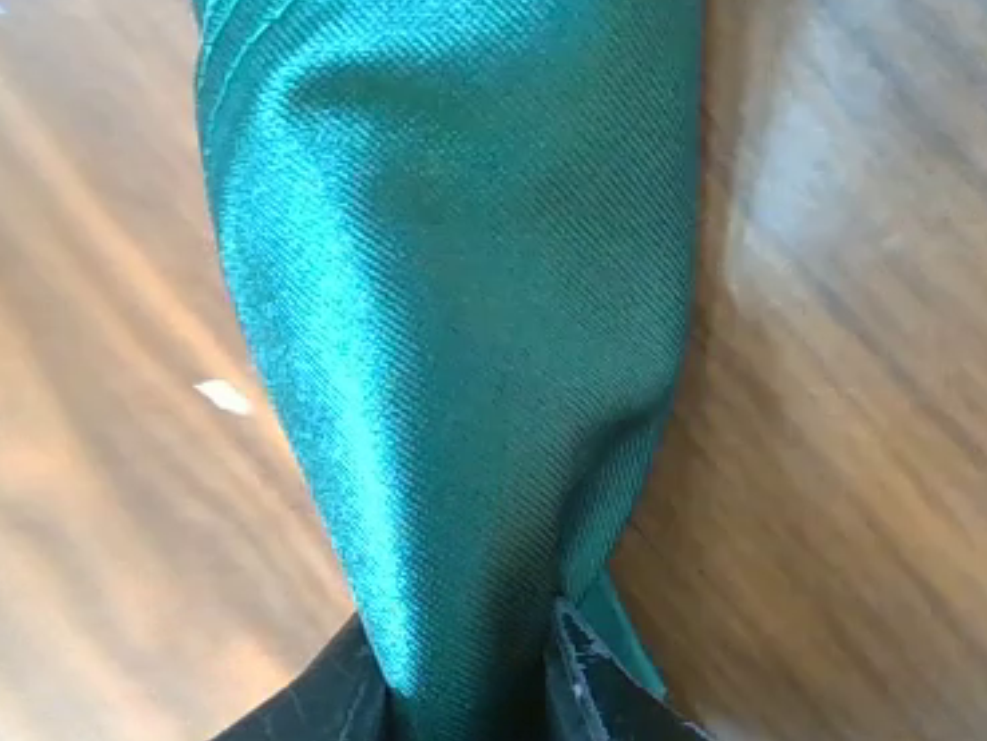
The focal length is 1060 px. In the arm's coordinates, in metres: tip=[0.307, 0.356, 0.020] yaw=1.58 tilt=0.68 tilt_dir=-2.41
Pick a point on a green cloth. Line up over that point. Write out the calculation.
Green cloth: pixel (450, 52)
Going straight down, the gripper lands at: (501, 590)
Gap right in the image ≈ 0.005 m (measured in the arm's xy plane; from this camera angle, the point appears left of the landing spot)
Gap up in the image ≈ 0.074 m
Image right, in the arm's axes = (cos(yaw), sin(yaw)) = (cos(1.58), sin(1.58)) = (-0.009, 1.000)
Image up, in the arm's axes = (-sin(yaw), cos(yaw)) = (-1.000, -0.009)
Move = gap right · image right + gap up · image up = 0.005 · (-0.009, 1.000) + 0.074 · (-1.000, -0.009) = (-0.074, 0.004) m
Target = tip + move = (0.307, 0.356) + (-0.074, 0.004) = (0.233, 0.360) m
Distance to move = √((-0.074)² + 0.004²) = 0.074 m
Already lined up (within 0.02 m)? 0.074 ≥ 0.02, so no
